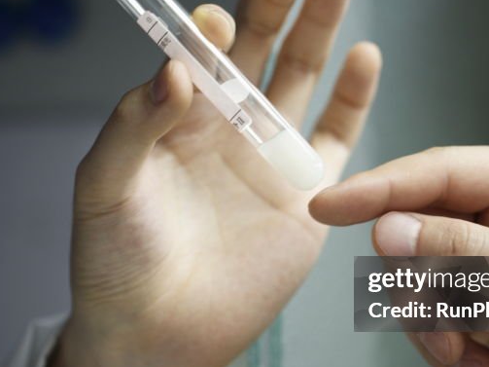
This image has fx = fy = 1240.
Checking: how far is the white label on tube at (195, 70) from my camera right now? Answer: 413 millimetres
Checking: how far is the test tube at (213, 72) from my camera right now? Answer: 416 millimetres
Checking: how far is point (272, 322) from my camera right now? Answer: 474 millimetres
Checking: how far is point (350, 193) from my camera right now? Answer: 407 millimetres
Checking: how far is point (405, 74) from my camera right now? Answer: 525 millimetres
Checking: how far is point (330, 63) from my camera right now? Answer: 494 millimetres
